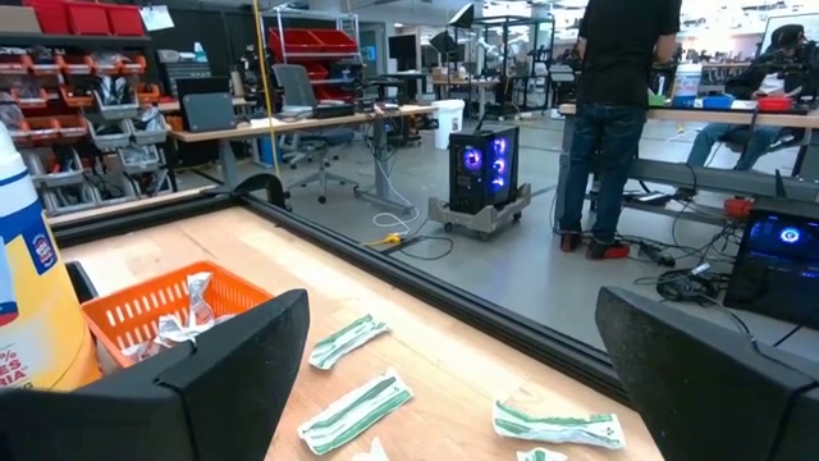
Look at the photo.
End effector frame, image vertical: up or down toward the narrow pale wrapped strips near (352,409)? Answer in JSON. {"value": "down"}
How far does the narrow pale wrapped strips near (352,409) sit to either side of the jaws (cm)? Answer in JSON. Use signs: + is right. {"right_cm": -5.6}
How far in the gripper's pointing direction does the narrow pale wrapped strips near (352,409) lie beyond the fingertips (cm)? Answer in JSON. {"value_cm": 15.1}
